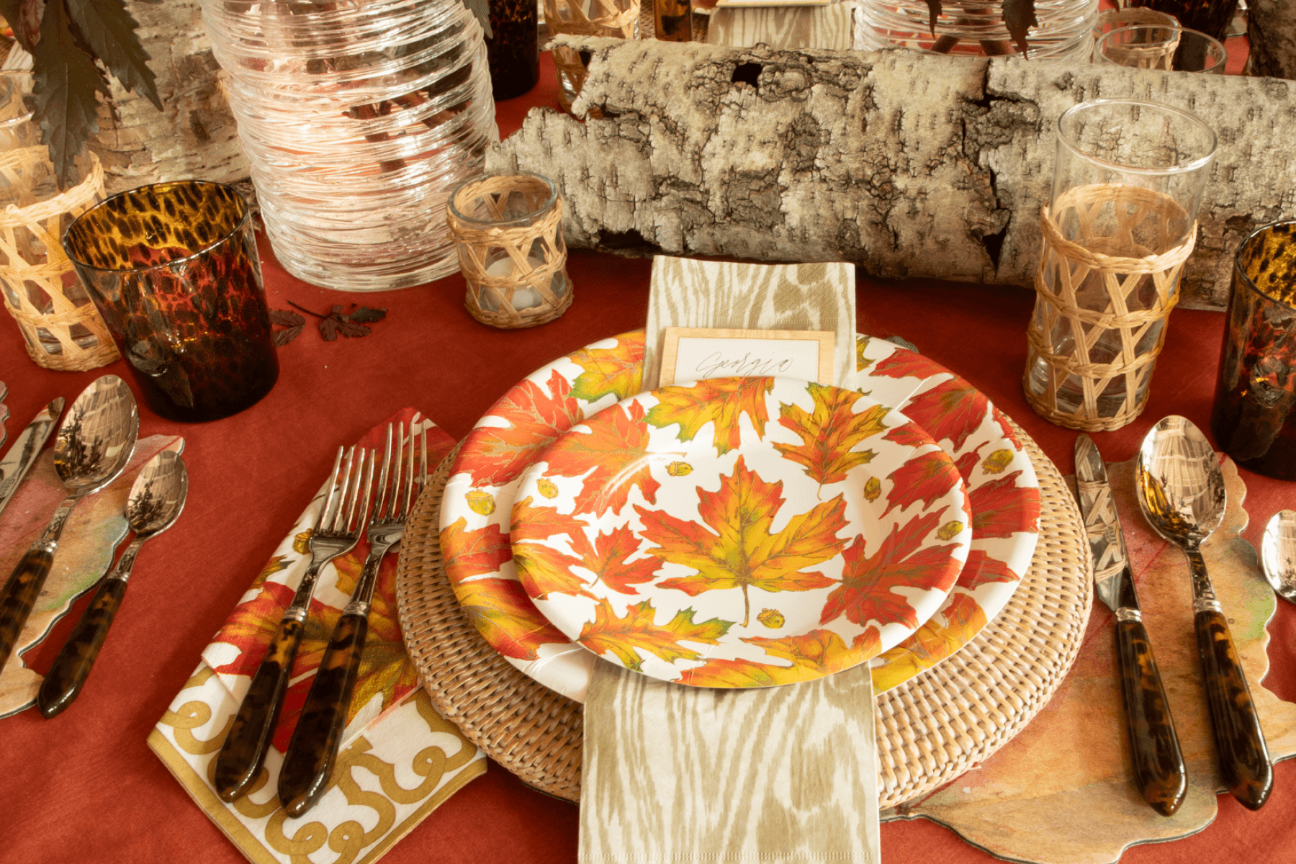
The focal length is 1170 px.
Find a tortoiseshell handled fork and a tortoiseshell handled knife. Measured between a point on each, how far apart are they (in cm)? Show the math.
Tortoiseshell handled fork: at (349, 632), depth ≈ 56.0 cm
Tortoiseshell handled knife: at (1130, 640), depth ≈ 54.0 cm
Gap in the image plane ≈ 36.7 cm
Depth gap = 56.0 − 54.0 = 2.0 cm
Distance = √(gap in the image plane² + depth gap²) = √(36.7² + 2.0²) = 36.8 cm
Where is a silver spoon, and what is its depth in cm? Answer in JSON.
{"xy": [1186, 525], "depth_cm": 59.6}
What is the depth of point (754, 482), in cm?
59.2
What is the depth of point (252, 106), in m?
0.790
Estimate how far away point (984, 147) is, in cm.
73.7
